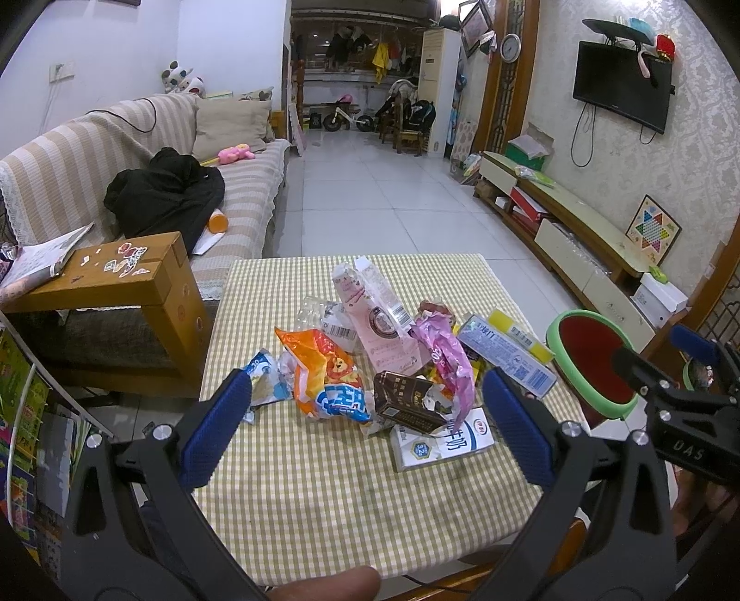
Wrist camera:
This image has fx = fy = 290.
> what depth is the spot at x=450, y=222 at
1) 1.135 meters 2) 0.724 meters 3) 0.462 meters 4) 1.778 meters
4
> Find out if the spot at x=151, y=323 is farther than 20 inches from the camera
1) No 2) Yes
1
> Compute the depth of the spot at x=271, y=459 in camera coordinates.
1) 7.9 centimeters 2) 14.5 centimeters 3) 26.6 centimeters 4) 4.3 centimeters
3
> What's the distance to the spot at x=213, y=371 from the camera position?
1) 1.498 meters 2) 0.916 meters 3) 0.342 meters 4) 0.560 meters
3
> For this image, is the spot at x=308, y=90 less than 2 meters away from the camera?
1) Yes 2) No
2
